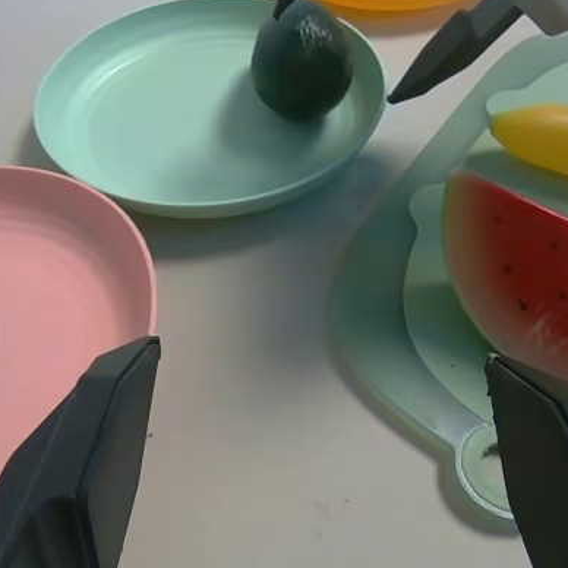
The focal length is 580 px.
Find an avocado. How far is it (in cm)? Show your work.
Location: (302, 65)
Endpoints: (263, 101), (341, 23)
Apparent size = sqrt((341 - 263)**2 + (101 - 23)**2) = 110 px
Physical size ~ 5.9 cm
Depth = focal length * physical size / apparent size = 580 * 5.9 / 110 = 31.1 cm
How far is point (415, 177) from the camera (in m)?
0.314
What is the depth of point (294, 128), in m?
0.341
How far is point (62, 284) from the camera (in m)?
0.282
